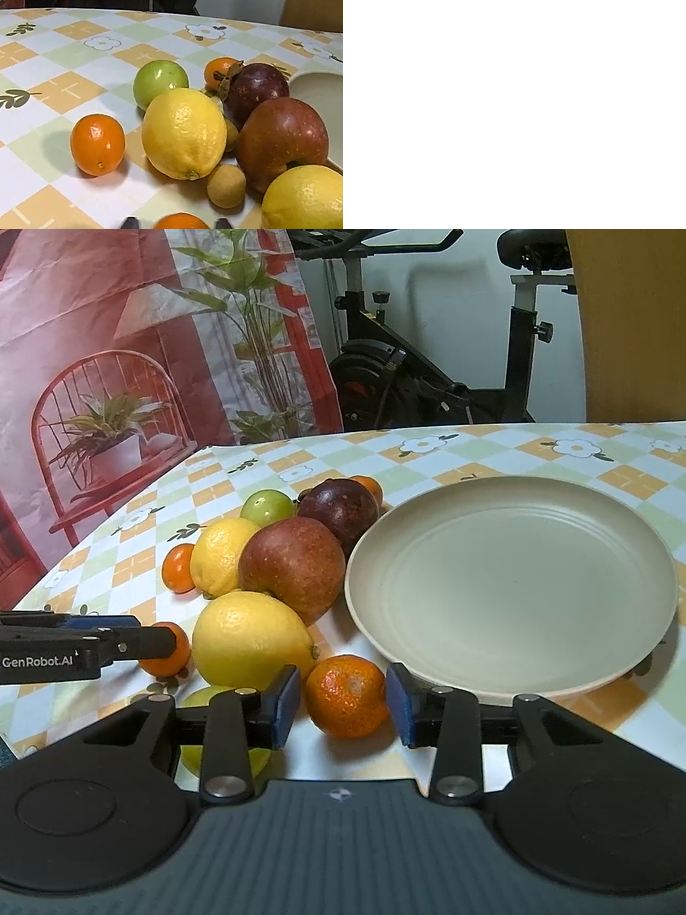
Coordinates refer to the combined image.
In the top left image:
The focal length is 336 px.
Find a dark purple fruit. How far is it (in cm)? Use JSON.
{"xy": [258, 88], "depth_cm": 24.7}
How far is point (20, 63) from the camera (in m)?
0.324
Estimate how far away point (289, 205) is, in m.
0.168
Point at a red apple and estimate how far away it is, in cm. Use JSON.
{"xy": [282, 140], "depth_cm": 19.7}
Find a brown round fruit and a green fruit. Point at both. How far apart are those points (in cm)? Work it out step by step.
Brown round fruit: at (227, 187), depth ≈ 20.5 cm
Green fruit: at (161, 79), depth ≈ 25.8 cm
Difference in the image plane ≈ 8.9 cm
Depth difference = 25.8 − 20.5 = 5.3 cm
Total distance = √(difference in the image plane² + depth difference²) = √(8.9² + 5.3²) = 10.4 cm
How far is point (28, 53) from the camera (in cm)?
34.4
